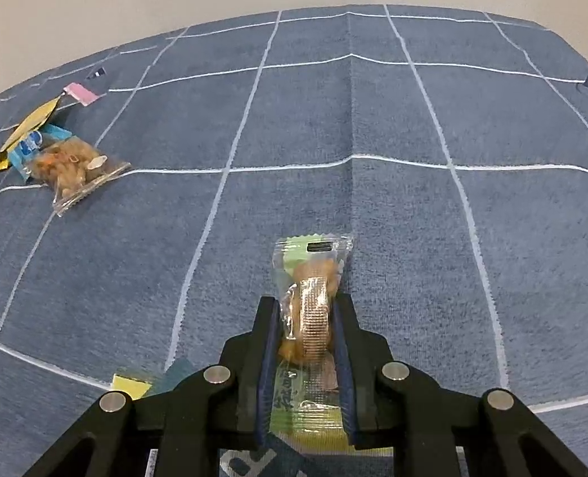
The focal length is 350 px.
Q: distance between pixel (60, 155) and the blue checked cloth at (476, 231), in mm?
About 263 millimetres.

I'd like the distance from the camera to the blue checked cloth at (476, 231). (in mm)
About 143 millimetres.

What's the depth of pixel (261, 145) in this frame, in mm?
About 200 millimetres.

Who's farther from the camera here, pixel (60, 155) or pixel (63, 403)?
Pixel (60, 155).

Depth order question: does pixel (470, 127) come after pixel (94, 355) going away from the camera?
Yep.

